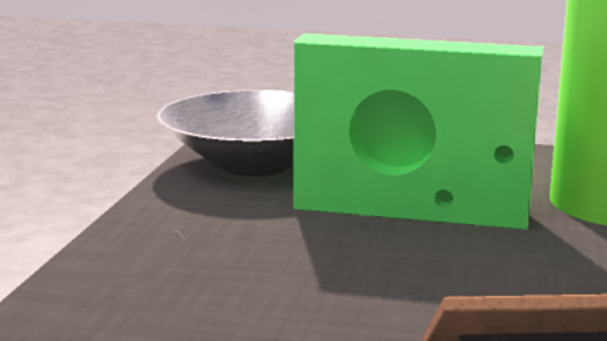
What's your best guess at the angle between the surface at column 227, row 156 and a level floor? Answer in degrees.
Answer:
41 deg
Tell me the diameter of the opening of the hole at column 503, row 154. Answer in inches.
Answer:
0.4 in
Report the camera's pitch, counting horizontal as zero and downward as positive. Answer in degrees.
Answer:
18 deg
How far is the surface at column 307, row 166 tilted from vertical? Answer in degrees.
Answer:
0 deg
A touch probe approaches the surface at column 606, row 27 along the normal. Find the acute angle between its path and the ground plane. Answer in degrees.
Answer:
0 deg
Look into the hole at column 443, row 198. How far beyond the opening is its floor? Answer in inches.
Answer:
0.3 in
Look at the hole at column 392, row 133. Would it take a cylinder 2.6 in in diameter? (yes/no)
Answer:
no
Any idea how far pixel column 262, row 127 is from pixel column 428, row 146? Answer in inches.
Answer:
5.4 in
